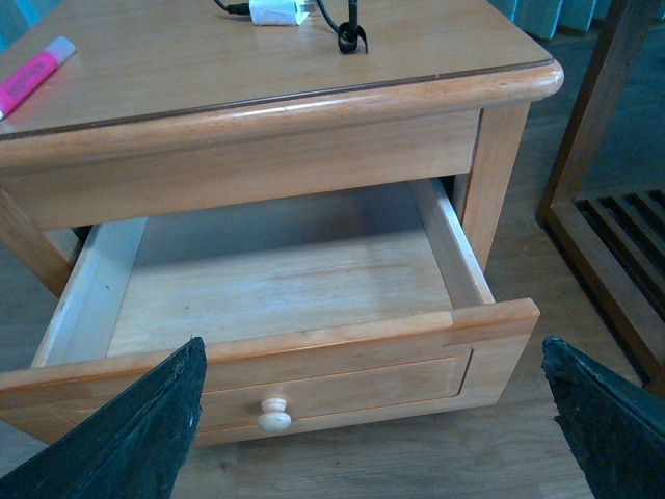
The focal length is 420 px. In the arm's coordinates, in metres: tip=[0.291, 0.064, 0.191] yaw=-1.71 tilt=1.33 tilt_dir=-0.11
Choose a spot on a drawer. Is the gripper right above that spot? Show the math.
Drawer: pixel (343, 355)
Going straight down, the gripper lands at: (375, 425)
Error right in the picture ≈ -0.021 m
Error up in the picture ≈ 0.094 m
Picture right, in the arm's axes = (cos(yaw), sin(yaw)) = (cos(-1.71), sin(-1.71)) = (-0.139, -0.990)
Picture up, in the arm's axes = (-sin(yaw), cos(yaw)) = (0.990, -0.139)
Move = error right × picture right + error up × picture up = -0.021 × (-0.139, -0.990) + 0.094 × (0.990, -0.139) = (0.096, 0.008) m
New position = tip + move = (0.291, 0.064) + (0.096, 0.008) = (0.387, 0.072) m
Distance to move = √(0.096² + 0.008²) = 0.096 m
Lined up (within 0.02 m)? 0.096 ≥ 0.02, so no
